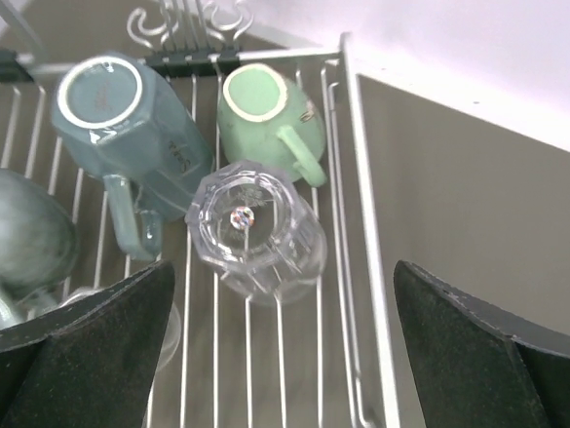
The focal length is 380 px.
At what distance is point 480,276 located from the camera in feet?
1.067

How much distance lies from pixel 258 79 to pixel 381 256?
18.0 centimetres

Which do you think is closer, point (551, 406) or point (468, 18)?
point (551, 406)

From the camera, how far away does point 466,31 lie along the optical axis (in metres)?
0.332

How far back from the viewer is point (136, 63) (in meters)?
0.223

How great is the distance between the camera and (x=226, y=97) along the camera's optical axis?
0.267 meters

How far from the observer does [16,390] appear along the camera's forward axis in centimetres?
6.3

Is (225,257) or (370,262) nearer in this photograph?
(225,257)

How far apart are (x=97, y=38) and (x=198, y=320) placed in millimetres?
329

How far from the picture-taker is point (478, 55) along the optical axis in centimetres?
34.6

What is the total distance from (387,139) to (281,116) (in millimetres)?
149

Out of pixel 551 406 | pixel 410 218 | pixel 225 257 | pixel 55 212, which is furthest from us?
pixel 410 218

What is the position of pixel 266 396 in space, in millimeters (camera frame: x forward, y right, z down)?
(303, -15, 146)

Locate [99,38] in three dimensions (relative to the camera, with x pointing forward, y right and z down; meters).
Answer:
(0.422, -0.203, -0.193)

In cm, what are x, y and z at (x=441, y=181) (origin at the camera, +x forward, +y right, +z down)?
(35.4, 14.7, -3.0)

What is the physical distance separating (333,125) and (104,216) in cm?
22.4

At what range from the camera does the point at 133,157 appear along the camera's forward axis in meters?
0.223

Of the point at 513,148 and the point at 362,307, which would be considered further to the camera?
the point at 513,148

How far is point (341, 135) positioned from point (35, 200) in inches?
10.11

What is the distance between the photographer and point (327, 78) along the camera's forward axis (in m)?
0.373

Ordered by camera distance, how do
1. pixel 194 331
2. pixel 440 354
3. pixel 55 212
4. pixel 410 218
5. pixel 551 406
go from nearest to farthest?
1. pixel 551 406
2. pixel 440 354
3. pixel 55 212
4. pixel 194 331
5. pixel 410 218

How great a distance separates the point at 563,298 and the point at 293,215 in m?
0.265

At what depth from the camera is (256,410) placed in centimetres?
30.0
